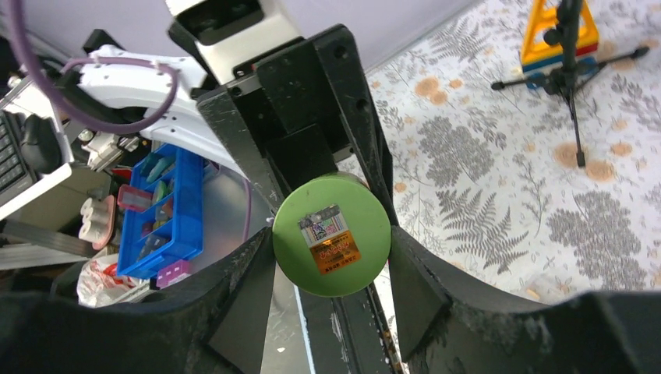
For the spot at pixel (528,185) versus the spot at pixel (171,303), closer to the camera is the spot at pixel (171,303).
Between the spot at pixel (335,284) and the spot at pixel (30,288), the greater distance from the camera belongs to the spot at pixel (30,288).
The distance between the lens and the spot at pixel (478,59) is 614 mm.
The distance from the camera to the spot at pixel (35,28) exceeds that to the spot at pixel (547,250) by 168 mm.
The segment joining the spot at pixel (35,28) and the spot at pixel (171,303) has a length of 800 mm.
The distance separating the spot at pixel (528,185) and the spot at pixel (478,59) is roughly 270 mm.
